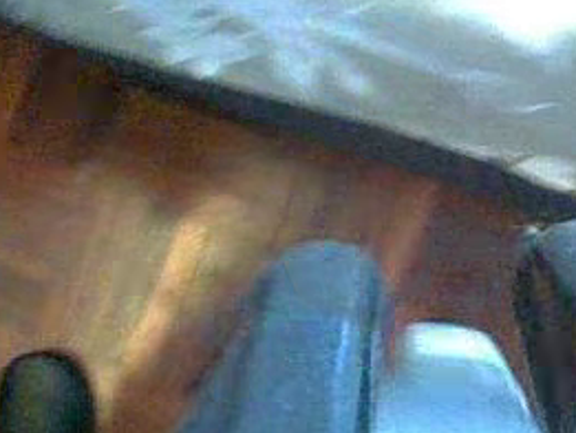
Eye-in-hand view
extra depth of point x=387, y=241 over point x=546, y=34: 404 millimeters.
extra depth of point x=5, y=328 over point x=318, y=334: 661 millimeters.
extra depth of point x=281, y=142 over point x=310, y=356: 627 millimeters.
point x=402, y=235 distance to camera: 673 millimeters.
point x=310, y=356 distance from point x=5, y=328: 703 millimeters.
point x=546, y=34 / point x=318, y=334 distance: 226 millimeters.
